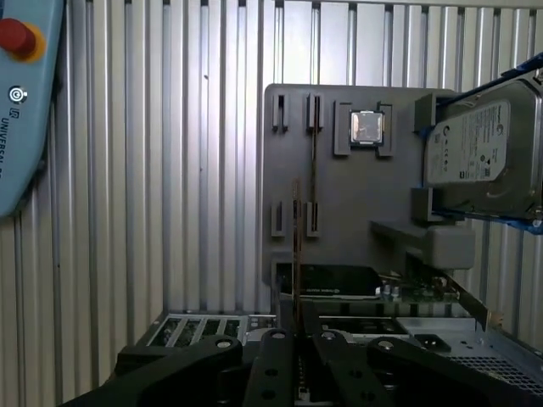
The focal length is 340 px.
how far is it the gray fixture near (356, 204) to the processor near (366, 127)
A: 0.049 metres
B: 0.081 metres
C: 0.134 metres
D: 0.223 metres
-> B
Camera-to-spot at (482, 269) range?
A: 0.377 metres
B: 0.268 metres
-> A
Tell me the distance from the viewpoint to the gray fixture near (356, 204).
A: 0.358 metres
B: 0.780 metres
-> A
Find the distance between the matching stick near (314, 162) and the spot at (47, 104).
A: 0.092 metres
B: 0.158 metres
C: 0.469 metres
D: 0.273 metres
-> D
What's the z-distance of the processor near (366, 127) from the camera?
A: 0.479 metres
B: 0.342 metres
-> B
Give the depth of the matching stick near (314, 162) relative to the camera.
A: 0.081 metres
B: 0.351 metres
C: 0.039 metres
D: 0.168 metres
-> B
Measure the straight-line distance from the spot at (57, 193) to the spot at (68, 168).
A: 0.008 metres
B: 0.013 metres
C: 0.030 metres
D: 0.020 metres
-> C
